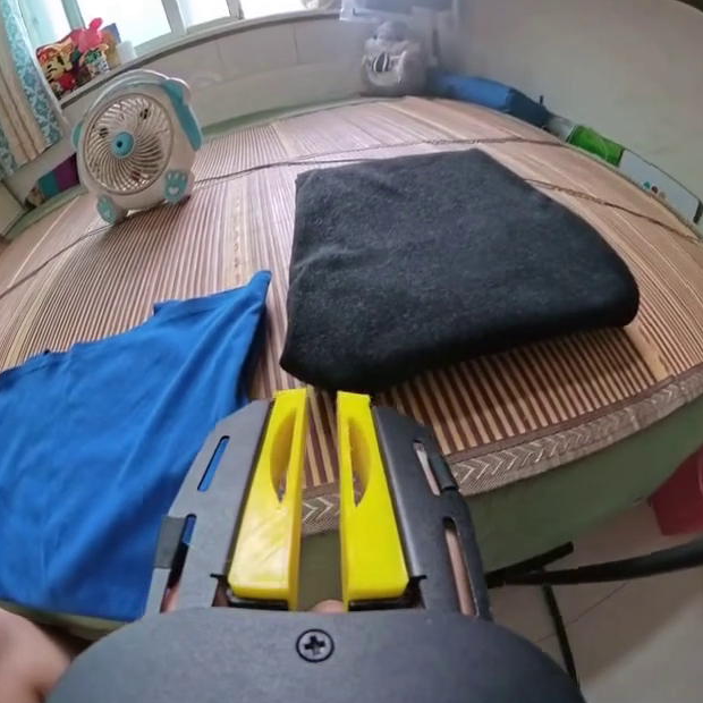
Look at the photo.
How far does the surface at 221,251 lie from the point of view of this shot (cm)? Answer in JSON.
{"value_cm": 41.7}
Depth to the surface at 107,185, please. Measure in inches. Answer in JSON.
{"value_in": 20.7}
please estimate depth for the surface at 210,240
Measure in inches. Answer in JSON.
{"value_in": 17.3}
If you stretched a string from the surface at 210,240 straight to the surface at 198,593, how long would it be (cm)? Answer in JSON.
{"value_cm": 48.2}
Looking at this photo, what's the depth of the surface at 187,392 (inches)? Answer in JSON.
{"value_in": 10.2}
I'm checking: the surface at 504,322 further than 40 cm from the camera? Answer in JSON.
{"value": false}
